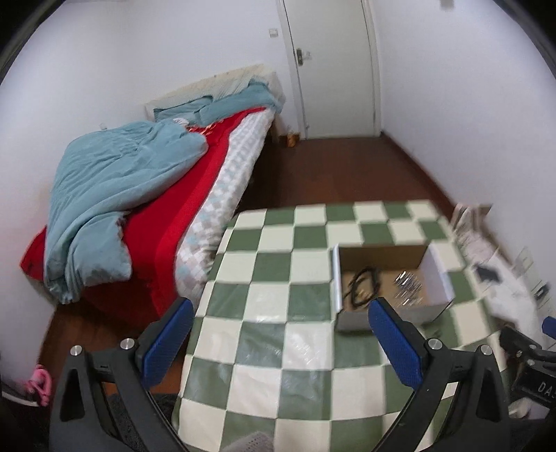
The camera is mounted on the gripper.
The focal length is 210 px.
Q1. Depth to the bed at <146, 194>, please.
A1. about 0.576 metres

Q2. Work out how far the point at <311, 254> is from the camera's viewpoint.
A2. about 0.426 metres

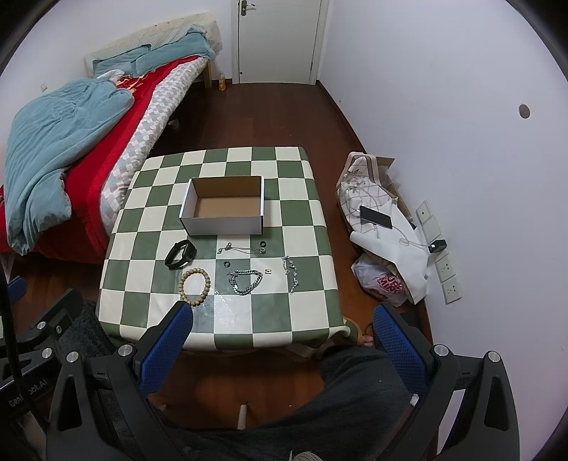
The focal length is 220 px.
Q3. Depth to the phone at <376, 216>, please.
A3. about 0.856 metres

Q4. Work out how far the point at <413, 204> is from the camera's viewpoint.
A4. about 0.878 metres

